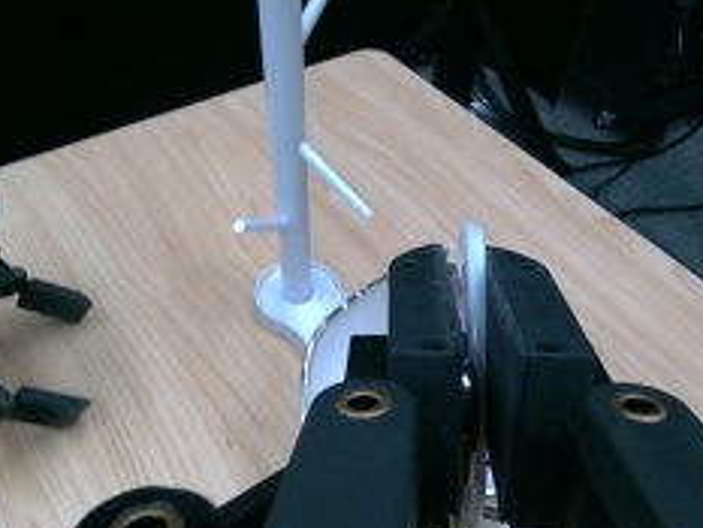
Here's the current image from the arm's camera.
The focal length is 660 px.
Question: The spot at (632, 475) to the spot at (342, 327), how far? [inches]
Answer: About 11.1 inches.

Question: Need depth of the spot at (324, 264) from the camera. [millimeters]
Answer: Roughly 491 millimeters.

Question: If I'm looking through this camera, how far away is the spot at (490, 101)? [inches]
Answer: Around 67.7 inches.

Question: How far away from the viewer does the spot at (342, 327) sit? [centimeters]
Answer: The depth is 34.0 centimeters.

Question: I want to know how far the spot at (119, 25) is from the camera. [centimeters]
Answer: The spot at (119, 25) sits about 137.0 centimeters away.

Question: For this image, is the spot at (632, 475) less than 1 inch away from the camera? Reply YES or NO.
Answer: NO

